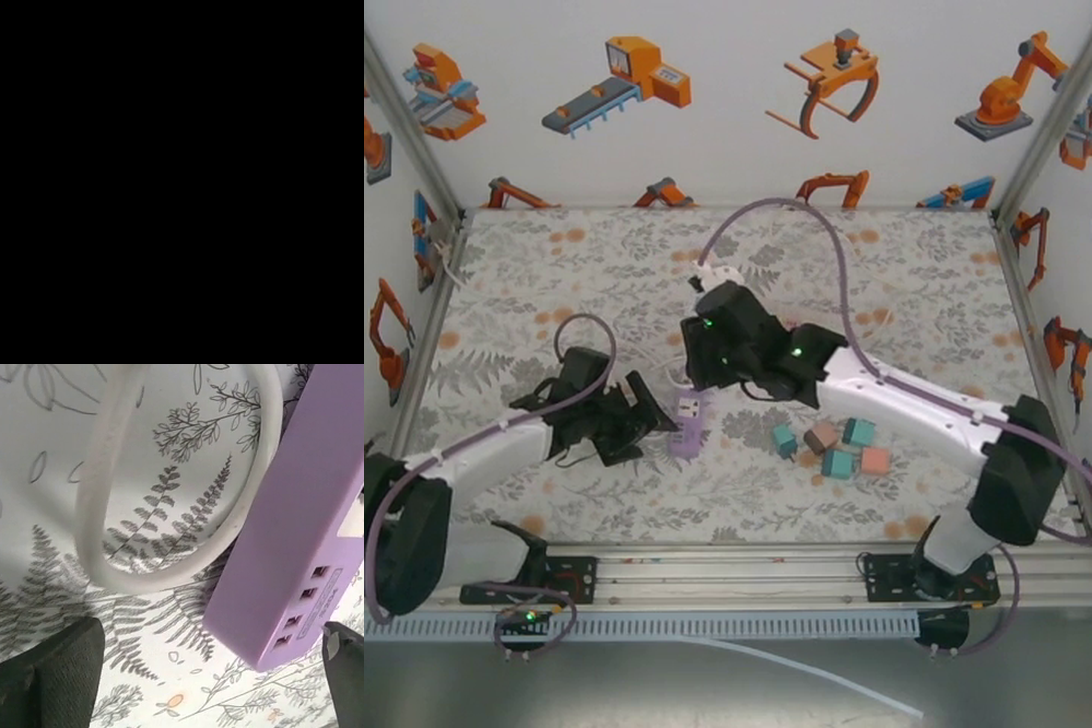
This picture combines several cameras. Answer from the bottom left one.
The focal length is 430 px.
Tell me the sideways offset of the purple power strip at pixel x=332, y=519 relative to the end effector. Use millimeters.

39 mm to the right.

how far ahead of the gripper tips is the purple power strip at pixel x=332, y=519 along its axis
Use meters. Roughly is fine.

0.02 m.

